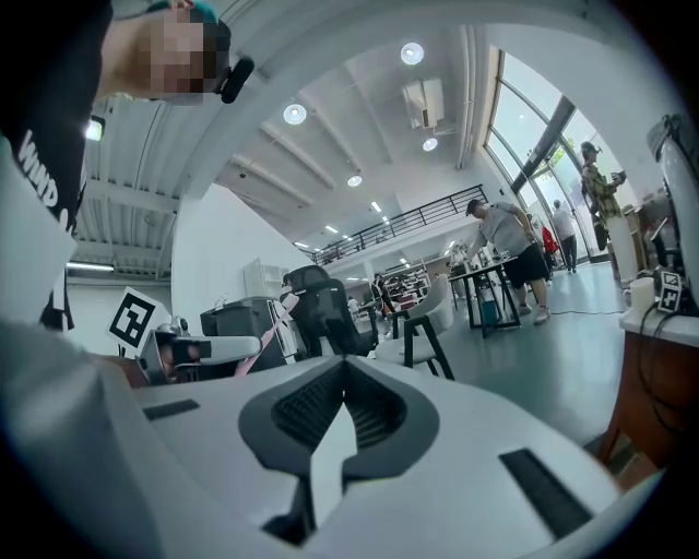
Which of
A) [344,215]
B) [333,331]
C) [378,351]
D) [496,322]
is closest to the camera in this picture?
[378,351]

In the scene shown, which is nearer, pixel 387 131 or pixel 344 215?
pixel 387 131

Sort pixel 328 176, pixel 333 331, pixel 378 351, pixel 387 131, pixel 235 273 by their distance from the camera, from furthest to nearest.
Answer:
pixel 328 176 > pixel 387 131 > pixel 235 273 > pixel 333 331 > pixel 378 351

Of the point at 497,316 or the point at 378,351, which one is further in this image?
the point at 497,316

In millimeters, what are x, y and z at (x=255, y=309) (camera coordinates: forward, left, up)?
(1398, 888, -311)

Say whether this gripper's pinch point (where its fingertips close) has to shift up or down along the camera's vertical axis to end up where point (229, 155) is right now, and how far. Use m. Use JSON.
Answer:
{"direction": "up", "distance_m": 1.188}

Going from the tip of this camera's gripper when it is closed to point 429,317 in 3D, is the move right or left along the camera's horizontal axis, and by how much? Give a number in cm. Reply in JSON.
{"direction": "right", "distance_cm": 37.4}

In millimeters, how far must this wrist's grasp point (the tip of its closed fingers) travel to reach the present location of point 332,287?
929

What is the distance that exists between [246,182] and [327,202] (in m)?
3.354

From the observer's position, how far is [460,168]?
4896mm

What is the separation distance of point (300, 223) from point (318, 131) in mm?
4003

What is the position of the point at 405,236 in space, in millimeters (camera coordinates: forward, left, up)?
(5606, -1981, 1425)

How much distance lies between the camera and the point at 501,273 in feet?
4.850

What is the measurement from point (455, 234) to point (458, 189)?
1.710 meters

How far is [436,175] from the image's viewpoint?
5332 mm

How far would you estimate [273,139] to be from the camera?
4.027m

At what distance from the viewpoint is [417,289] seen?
5.565m

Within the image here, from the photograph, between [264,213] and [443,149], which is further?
[264,213]

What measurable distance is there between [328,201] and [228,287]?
5.761m

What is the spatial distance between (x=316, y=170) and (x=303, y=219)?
2.430 metres

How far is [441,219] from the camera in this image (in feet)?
16.755

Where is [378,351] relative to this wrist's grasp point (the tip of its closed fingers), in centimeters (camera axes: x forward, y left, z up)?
(84.1, -18.0, -40.5)

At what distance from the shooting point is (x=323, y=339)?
1101 millimetres

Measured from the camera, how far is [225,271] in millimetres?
2289

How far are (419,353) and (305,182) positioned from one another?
7036 millimetres

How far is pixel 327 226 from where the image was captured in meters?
7.218

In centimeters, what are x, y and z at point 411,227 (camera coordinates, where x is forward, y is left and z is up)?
(581.5, -228.5, 182.4)
